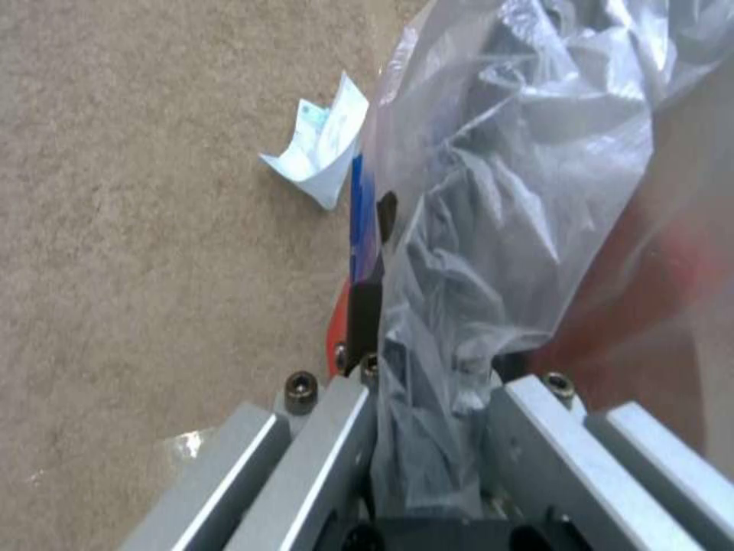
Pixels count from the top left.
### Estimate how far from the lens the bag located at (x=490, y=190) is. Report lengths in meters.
0.082 m.

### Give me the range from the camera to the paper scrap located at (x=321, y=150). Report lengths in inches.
14.5 in.

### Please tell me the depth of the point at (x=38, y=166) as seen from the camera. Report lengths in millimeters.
333 mm.

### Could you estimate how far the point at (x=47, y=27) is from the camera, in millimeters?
365 mm.

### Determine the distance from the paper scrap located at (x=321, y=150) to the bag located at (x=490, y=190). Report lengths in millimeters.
304 mm.

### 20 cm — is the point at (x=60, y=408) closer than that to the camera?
Nope.

